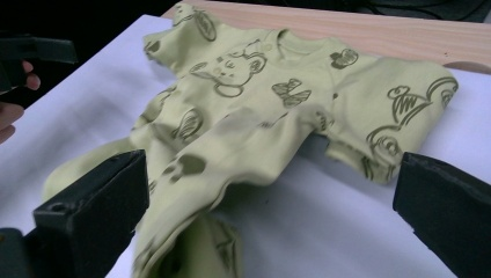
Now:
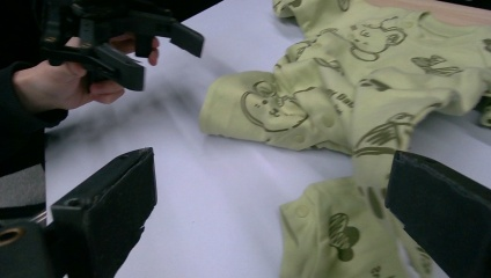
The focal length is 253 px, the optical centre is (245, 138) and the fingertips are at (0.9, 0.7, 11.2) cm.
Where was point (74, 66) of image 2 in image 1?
out of view
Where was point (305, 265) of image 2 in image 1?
out of view
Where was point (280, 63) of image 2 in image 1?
[137, 125]
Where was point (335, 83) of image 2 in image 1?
[185, 143]
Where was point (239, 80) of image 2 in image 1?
[77, 167]
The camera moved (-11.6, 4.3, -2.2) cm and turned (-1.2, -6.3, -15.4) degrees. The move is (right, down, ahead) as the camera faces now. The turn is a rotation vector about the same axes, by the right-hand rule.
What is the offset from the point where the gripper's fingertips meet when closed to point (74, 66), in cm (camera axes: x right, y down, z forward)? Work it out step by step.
In image 1: out of view, so can't triangulate
Estimated depth: about 24.7 cm
Right of the camera = (x - centre x) * depth / focal length = (74 - 245) * 24.7 / 253 = -16.7 cm
Down from the camera = (y - centre y) * depth / focal length = (66 - 138) * 24.7 / 253 = -7.0 cm
Offset = (right, down, depth) - fingertips = (-16.7, -7.0, 24.7) - (0.9, 0.7, 11.2) = (-17.6, -7.7, 13.5) cm
Is that point where the fingertips would close? no
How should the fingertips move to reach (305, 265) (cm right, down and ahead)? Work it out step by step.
In image 1: out of view, so can't triangulate
Estimated depth: about 16.6 cm
Right of the camera = (x - centre x) * depth / focal length = (305 - 245) * 16.6 / 253 = 3.9 cm
Down from the camera = (y - centre y) * depth / focal length = (265 - 138) * 16.6 / 253 = 8.3 cm
Offset = (right, down, depth) - fingertips = (3.9, 8.3, 16.6) - (0.9, 0.7, 11.2) = (3.0, 7.6, 5.4) cm
Is that point where the fingertips would close? no
